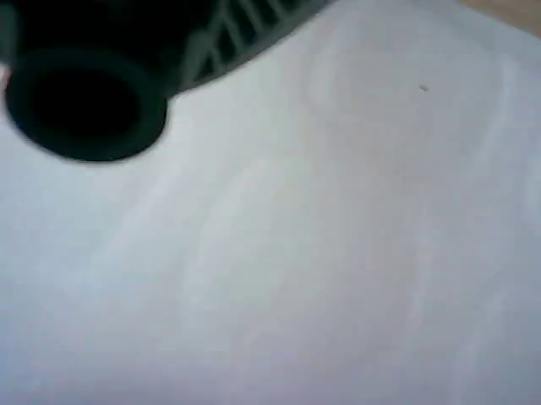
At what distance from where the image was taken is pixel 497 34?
178 mm

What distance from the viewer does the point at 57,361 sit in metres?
0.261

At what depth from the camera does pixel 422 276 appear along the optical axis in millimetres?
230

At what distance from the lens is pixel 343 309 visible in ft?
0.790

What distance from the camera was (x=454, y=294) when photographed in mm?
235

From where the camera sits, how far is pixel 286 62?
184 mm

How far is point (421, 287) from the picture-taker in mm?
233
